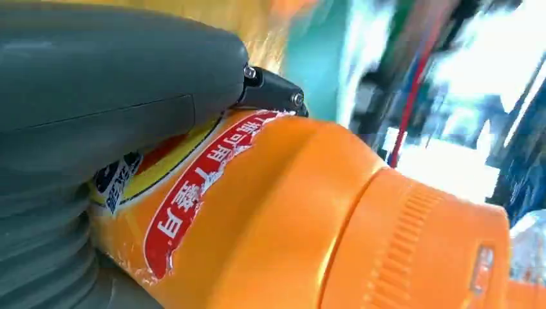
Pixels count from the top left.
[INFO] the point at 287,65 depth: 22.1 in.
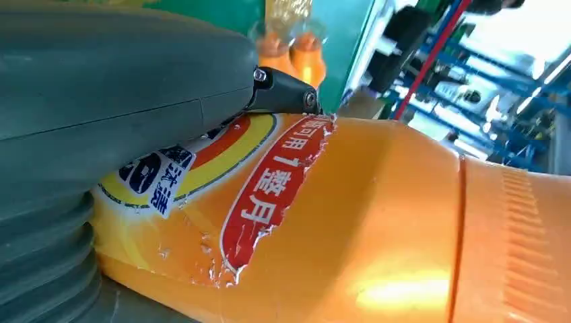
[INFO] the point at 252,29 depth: 16.3 in.
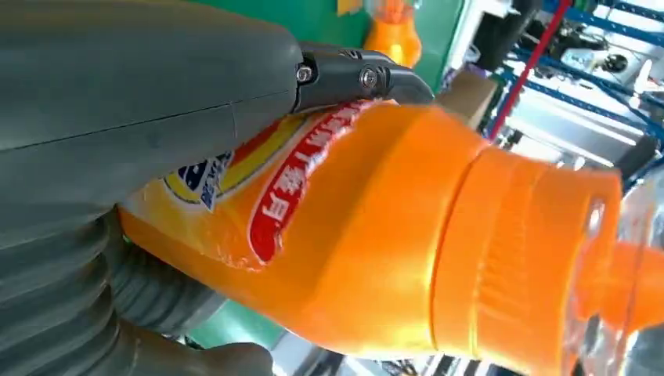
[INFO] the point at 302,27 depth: 14.7 in.
